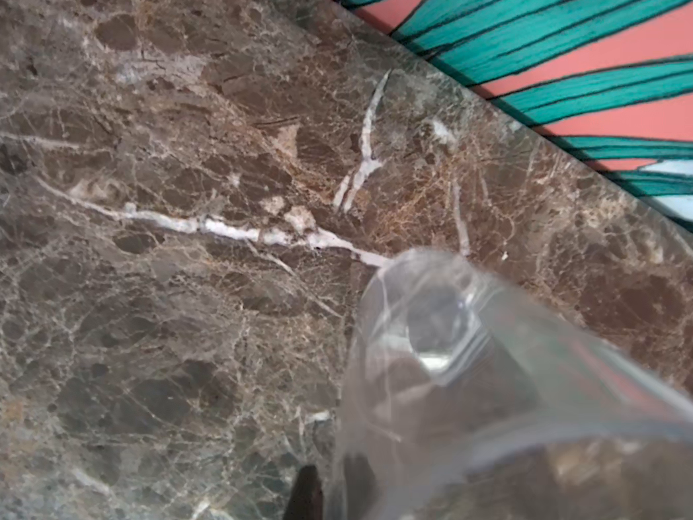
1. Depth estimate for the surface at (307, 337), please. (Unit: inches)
Around 8.0 in.
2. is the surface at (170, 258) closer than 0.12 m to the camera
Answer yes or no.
No.
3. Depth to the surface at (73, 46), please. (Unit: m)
Around 0.184 m.
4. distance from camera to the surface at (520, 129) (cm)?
Around 24.0 cm.
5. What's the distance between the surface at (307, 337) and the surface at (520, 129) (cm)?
Around 15.3 cm.
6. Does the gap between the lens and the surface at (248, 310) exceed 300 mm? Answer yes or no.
No.
